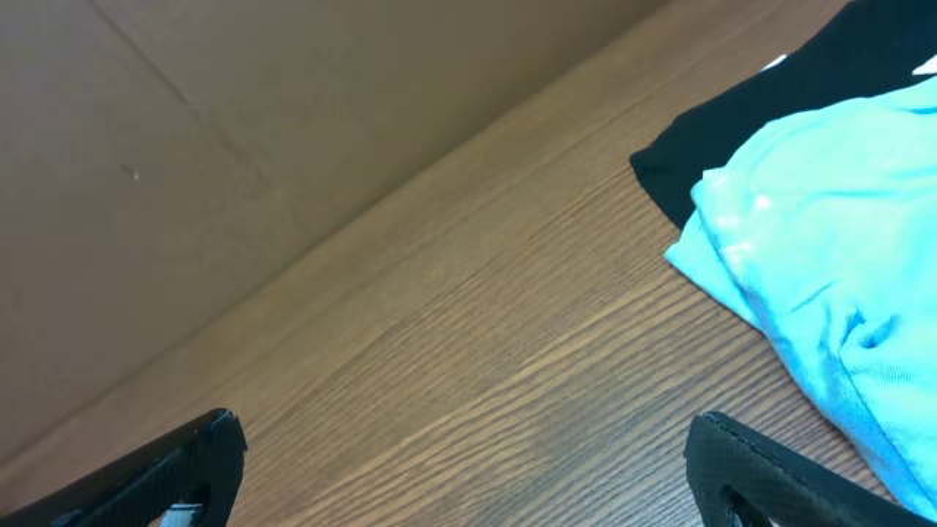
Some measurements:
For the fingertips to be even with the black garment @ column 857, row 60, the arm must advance 30 cm.
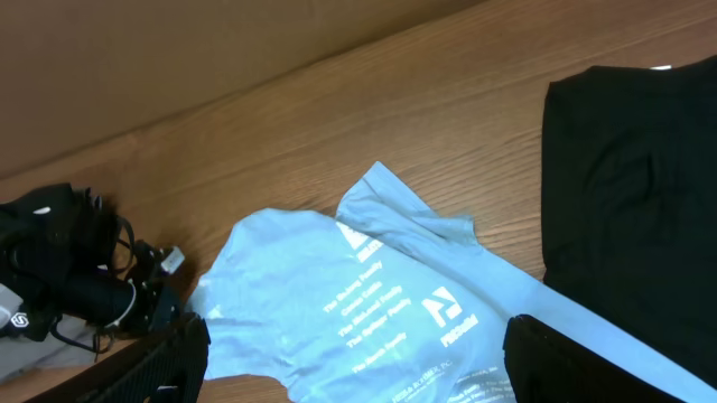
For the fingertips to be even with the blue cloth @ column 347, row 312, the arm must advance 33 cm.
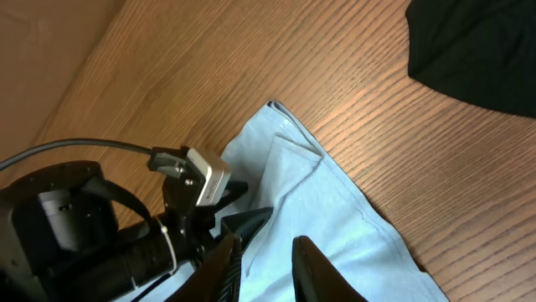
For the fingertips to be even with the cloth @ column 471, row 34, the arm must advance 20 cm.
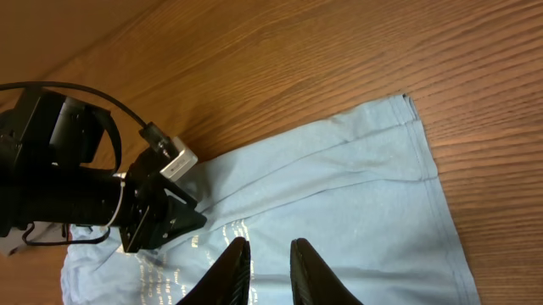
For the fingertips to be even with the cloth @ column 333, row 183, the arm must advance 22 cm.
